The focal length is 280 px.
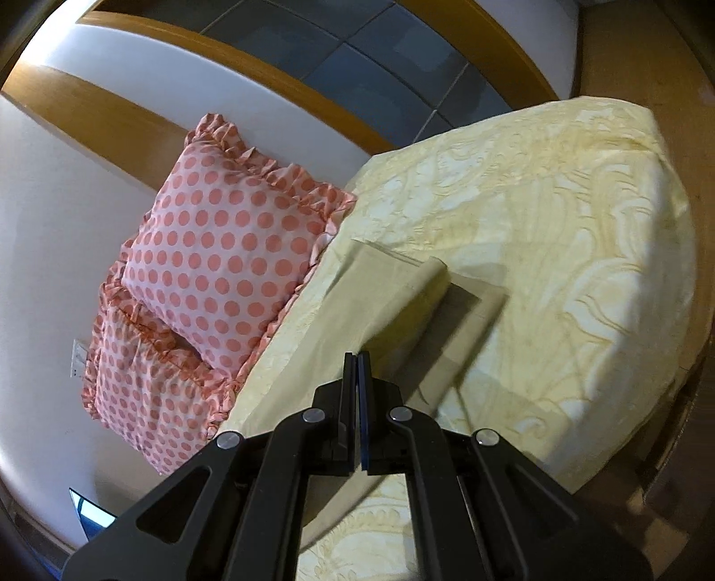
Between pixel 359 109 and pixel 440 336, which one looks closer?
pixel 440 336

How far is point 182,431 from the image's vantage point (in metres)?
0.508

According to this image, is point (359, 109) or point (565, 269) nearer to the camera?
point (565, 269)

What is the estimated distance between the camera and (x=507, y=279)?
122 millimetres

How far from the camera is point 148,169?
0.487m

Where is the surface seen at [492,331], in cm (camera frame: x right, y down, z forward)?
(6.3, 1.9, 11.7)

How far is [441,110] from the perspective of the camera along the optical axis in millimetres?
1021

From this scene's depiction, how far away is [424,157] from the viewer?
0.283 meters

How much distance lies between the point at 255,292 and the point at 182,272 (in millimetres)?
155

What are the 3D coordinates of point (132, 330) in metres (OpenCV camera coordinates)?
(-0.551, 0.098, 0.509)

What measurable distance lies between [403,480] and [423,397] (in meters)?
0.045

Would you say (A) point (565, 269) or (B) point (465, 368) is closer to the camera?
(A) point (565, 269)

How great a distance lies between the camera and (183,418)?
50.8 centimetres

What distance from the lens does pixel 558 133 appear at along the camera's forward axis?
11.7cm

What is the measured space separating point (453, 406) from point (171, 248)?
52.5 cm

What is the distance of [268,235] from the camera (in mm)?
438

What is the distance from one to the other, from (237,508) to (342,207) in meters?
0.439

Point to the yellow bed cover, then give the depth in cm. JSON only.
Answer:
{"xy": [558, 224], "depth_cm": 10.4}

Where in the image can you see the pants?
(393, 304)
